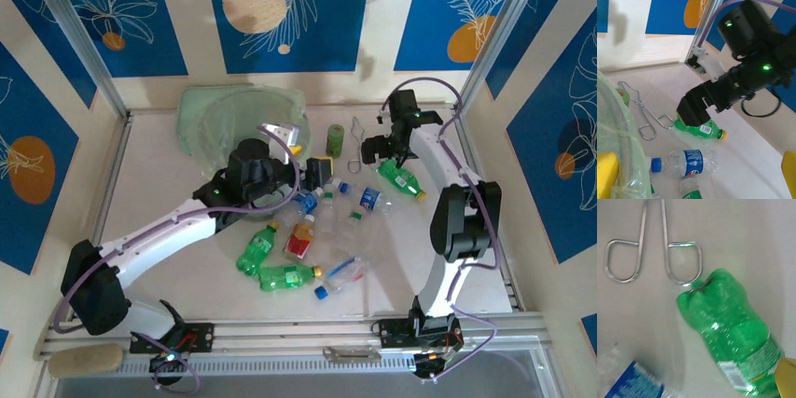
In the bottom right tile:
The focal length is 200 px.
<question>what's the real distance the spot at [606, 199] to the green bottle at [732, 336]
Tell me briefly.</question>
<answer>191 mm</answer>
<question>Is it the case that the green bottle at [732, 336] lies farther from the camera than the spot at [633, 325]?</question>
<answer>no</answer>
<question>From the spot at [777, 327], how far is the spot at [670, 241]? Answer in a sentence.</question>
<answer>I get 154 mm.</answer>
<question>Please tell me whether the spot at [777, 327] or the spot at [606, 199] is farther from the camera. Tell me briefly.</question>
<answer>Farther: the spot at [777, 327]</answer>
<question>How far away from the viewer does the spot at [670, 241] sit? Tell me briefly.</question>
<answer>Around 214 mm.</answer>
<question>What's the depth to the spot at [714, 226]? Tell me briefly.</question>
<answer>Roughly 219 mm from the viewpoint.</answer>
